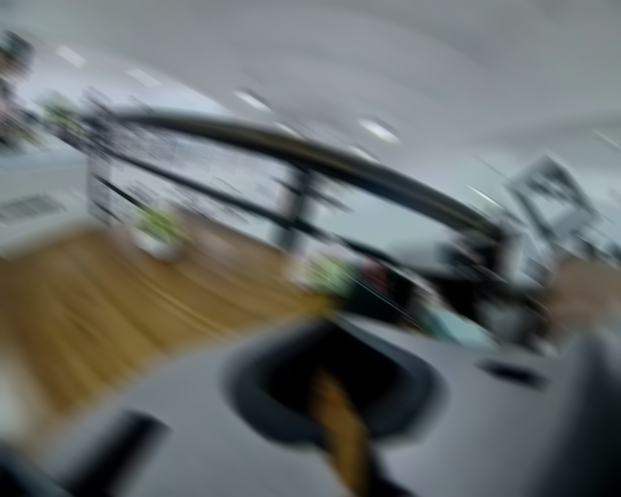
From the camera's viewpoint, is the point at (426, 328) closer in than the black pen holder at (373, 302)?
no
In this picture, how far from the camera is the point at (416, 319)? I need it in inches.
13.8
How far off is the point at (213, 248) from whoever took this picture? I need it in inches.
14.3
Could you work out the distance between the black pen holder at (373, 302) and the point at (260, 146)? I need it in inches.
18.9
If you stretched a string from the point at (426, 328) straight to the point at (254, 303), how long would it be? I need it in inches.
14.0
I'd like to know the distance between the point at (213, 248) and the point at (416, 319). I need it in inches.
18.6
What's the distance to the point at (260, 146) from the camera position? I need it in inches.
17.5
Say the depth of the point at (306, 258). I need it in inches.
12.5
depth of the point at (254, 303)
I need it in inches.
10.7
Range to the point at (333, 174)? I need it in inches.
17.0
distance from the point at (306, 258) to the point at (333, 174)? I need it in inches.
9.9
